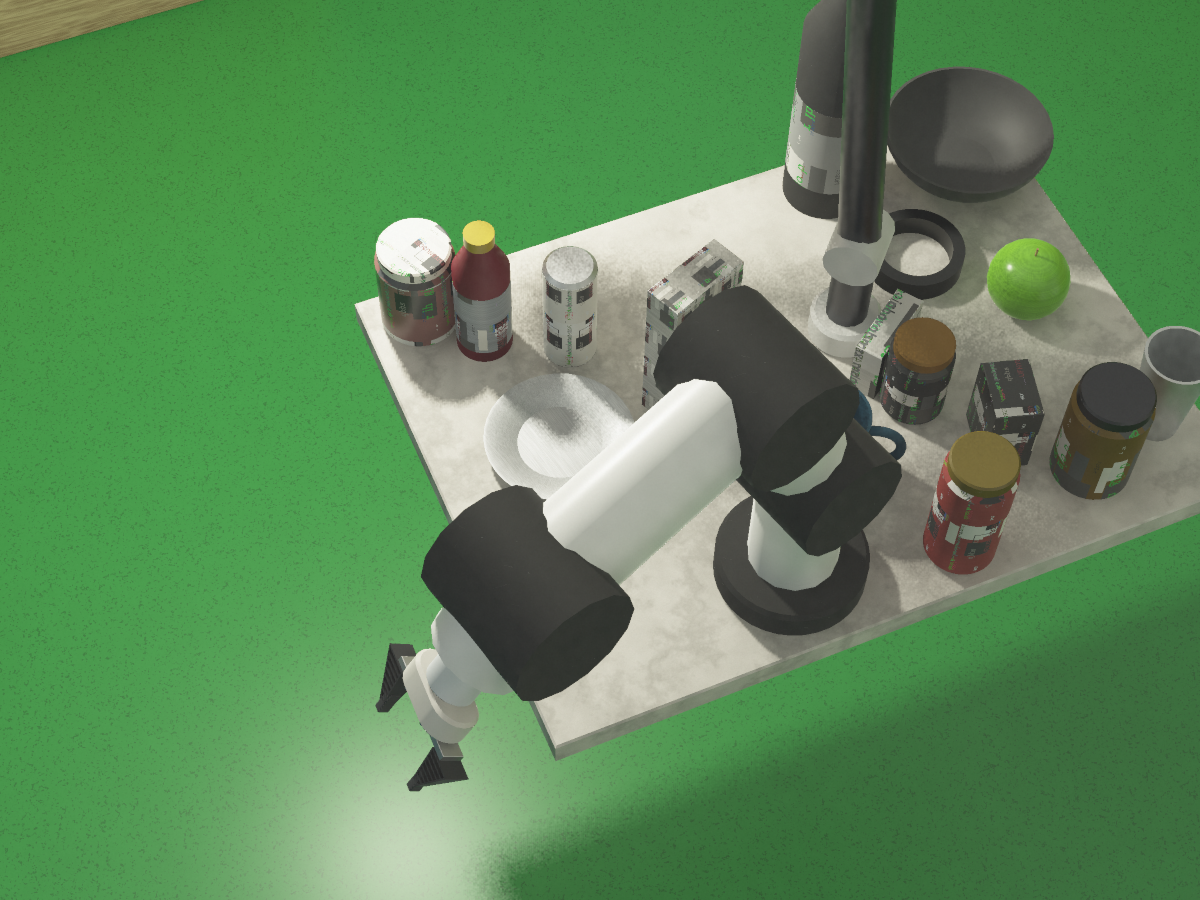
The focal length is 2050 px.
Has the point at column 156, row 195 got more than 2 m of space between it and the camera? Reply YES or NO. YES.
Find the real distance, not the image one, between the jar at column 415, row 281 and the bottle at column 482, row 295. 0.07 m.
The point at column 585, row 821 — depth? 2.60 m.
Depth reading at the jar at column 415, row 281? 1.97 m.
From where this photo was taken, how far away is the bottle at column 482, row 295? 1.96 m.
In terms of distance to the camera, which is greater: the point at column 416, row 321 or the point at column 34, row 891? The point at column 34, row 891.
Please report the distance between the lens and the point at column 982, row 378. 1.95 m.
